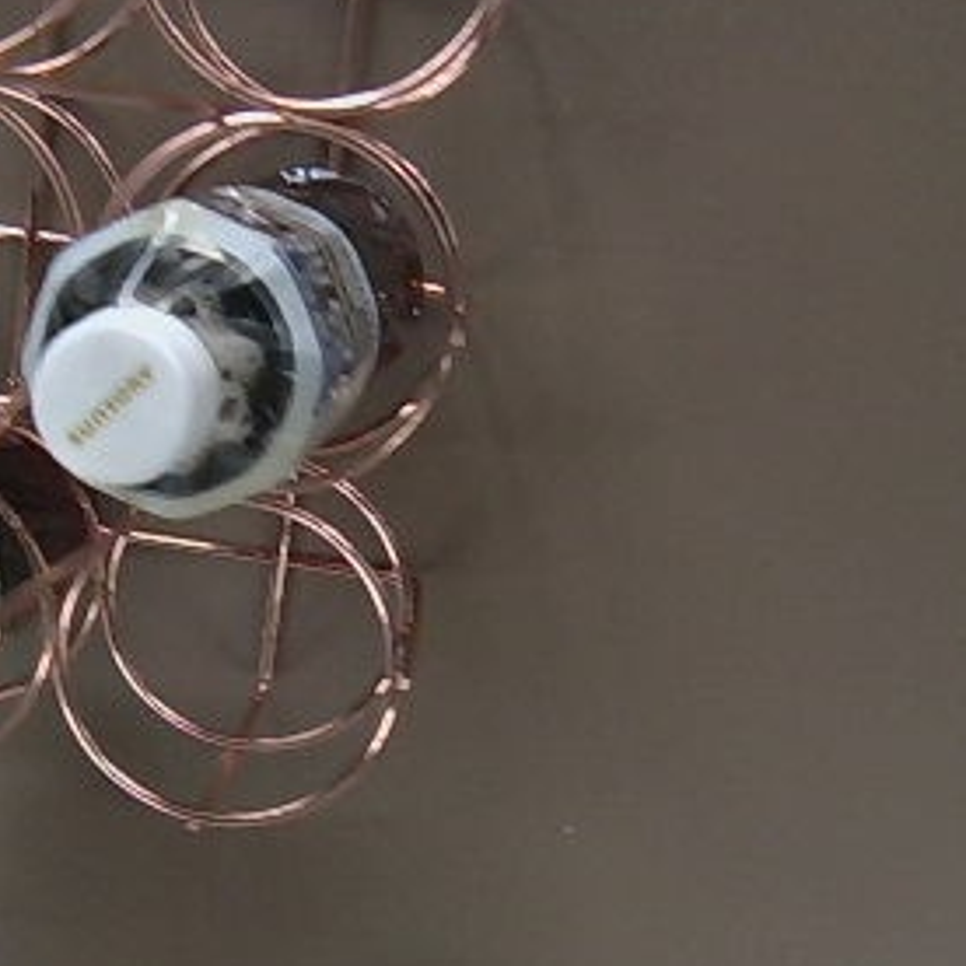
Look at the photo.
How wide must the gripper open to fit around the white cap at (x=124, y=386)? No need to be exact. approx. 4 cm
